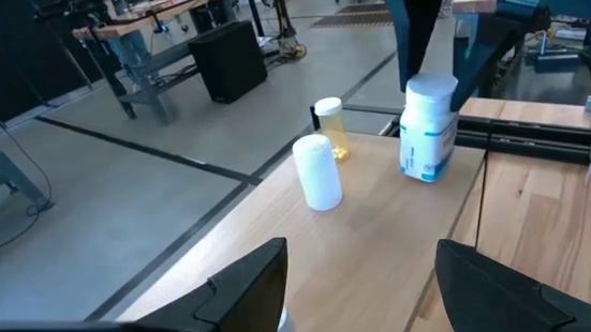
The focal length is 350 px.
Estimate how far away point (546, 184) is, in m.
0.487
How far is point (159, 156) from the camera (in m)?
2.601
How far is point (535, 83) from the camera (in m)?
2.185
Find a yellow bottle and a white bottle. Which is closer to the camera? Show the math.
Yellow bottle: pixel (328, 106), depth ≈ 33.5 cm
White bottle: pixel (428, 121), depth ≈ 26.3 cm
Depths: 26.3 < 33.5
Closer to the camera: white bottle
